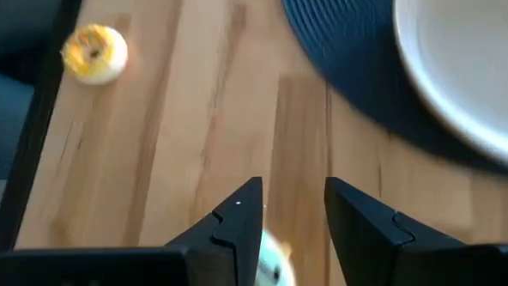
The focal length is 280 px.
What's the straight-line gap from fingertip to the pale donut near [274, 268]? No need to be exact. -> It's 7 centimeters.
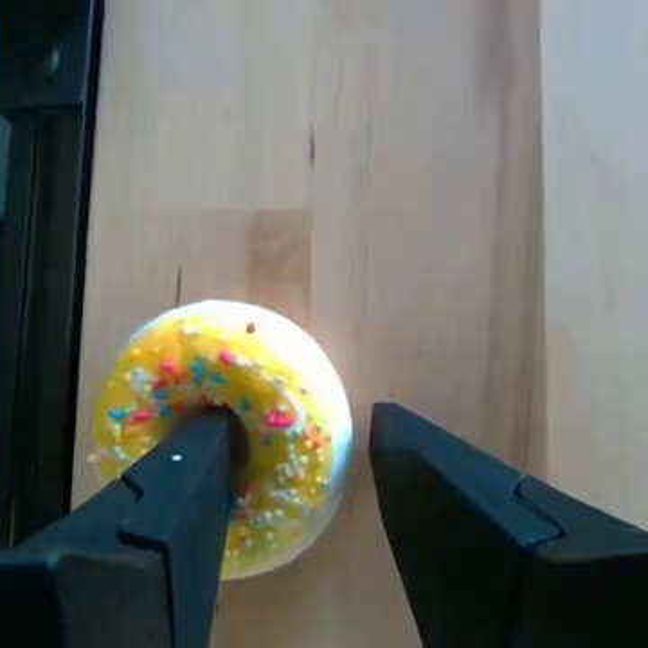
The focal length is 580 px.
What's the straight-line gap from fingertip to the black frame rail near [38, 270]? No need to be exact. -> It's 6 centimeters.
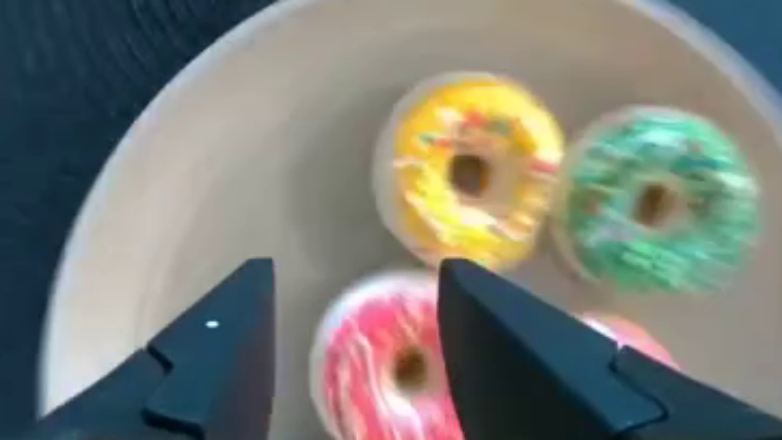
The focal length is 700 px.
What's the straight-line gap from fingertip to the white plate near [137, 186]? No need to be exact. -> It's 9 centimeters.
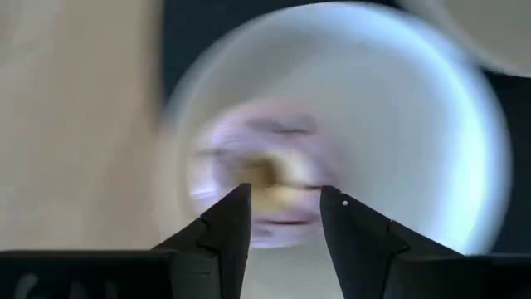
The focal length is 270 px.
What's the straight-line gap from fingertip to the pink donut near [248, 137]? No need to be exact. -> It's 6 centimeters.
